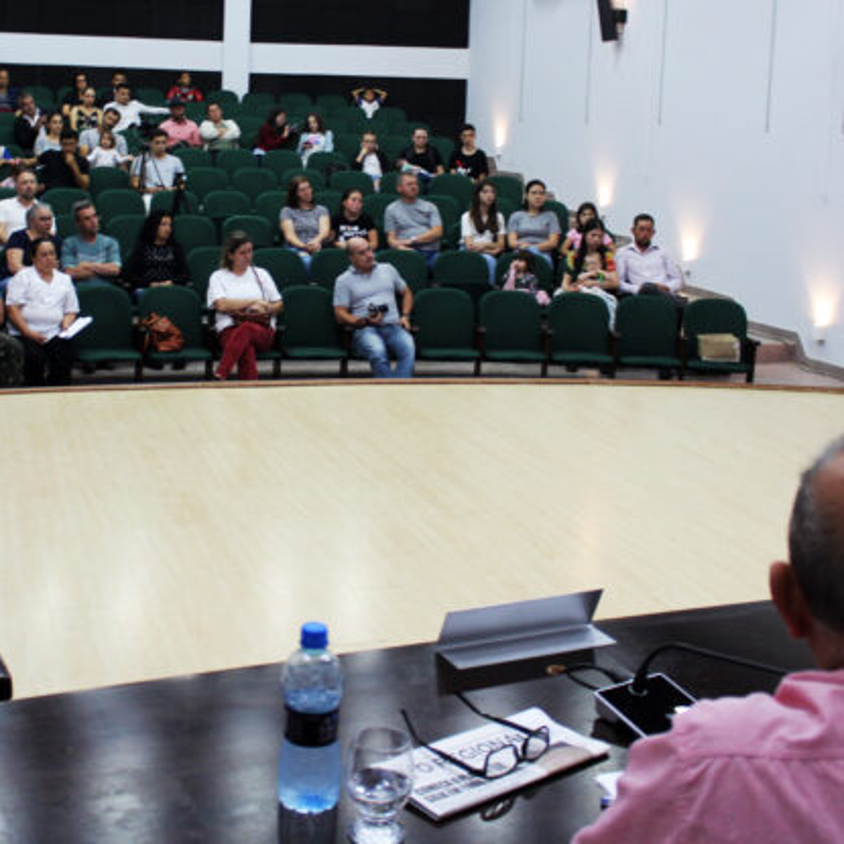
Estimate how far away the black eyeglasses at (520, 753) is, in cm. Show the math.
Edge pixels: (403, 707), (527, 763)
Physical span across the line of sight ≈ 18.7 cm
Span in the image = sqrt((527 - 403)^2 + (763 - 707)^2) = 136 px
Focal length ≈ 1280 px
Distance from the camera = focal length * physical span / span in the image = 1280 * 18.7 / 136 = 176.0 cm
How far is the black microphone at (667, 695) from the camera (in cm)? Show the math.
Edge pixels: (595, 702), (785, 671)
Physical span across the line of sight ≈ 28.7 cm
Span in the image = sqrt((785 - 595)^2 + (702 - 671)^2) = 193 px
Distance from the camera = focal length * physical span / span in the image = 1280 * 28.7 / 193 = 190.3 cm
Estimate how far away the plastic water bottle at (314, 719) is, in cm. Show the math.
Edge pixels: (312, 622), (308, 816)
Physical span across the line of sight ≈ 24.7 cm
Span in the image = sqrt((312 - 308)^2 + (816 - 622)^2) = 194 px
Distance from the camera = focal length * physical span / span in the image = 1280 * 24.7 / 194 = 163.0 cm
